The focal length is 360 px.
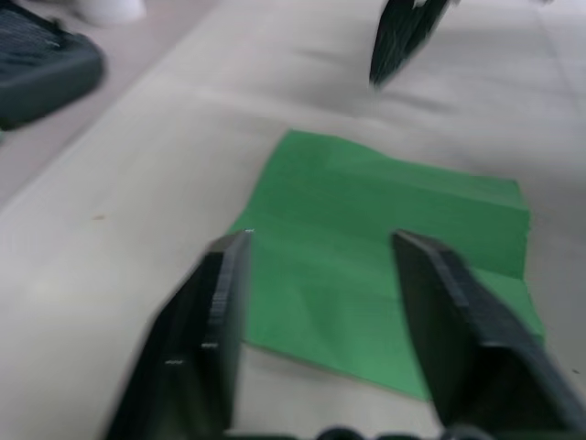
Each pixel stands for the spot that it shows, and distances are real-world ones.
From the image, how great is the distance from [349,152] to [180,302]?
0.627 ft

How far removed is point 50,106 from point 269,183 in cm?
18.2

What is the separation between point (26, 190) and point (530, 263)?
0.993ft

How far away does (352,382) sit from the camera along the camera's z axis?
0.457 ft

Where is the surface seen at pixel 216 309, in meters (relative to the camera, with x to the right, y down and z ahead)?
(-0.014, 0.016, 0.064)

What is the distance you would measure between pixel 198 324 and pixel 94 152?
0.237m

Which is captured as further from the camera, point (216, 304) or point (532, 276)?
point (532, 276)

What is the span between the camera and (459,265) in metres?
0.071

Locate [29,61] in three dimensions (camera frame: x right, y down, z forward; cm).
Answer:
(-19.7, -11.7, 26.5)

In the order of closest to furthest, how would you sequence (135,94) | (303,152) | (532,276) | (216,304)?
1. (216,304)
2. (532,276)
3. (303,152)
4. (135,94)

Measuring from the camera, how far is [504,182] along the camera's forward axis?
0.719ft

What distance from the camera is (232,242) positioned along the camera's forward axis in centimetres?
8.2

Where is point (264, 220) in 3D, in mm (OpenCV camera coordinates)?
(-16, 1, 202)

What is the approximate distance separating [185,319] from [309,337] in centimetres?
9.8

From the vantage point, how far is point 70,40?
0.941 feet

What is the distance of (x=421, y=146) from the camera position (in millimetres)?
248

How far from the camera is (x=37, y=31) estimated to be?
290mm

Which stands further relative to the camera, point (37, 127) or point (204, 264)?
point (37, 127)

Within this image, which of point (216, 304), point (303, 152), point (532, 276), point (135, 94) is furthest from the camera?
point (135, 94)

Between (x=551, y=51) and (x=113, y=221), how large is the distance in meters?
0.407

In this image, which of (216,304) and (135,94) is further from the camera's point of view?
(135,94)

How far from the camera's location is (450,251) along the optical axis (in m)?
0.076

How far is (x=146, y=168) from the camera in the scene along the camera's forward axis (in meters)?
0.238
